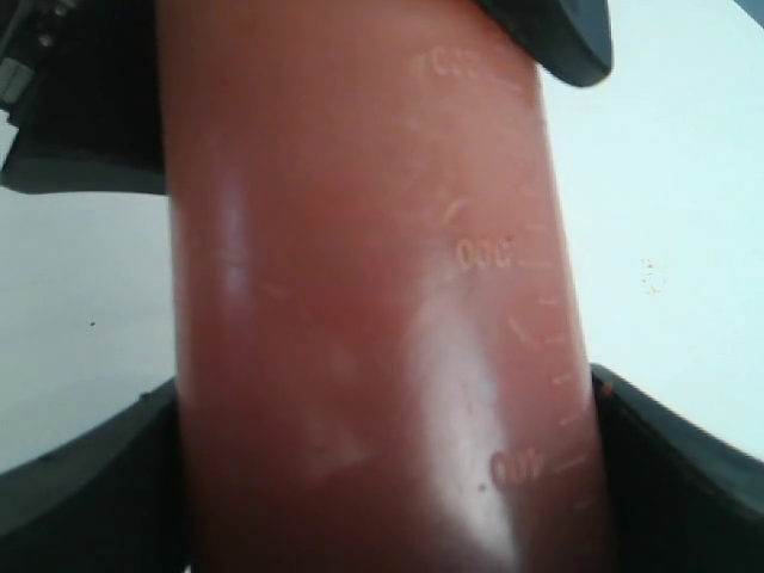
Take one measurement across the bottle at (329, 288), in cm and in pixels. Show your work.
Actual size ~ 6.3 cm
Edge pixels: (176, 297), (569, 276)
Size in the image = sqrt((569 - 176)**2 + (297 - 276)**2) = 394 px
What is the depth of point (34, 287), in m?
0.253
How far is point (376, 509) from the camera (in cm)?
6.3
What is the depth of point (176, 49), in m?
0.096
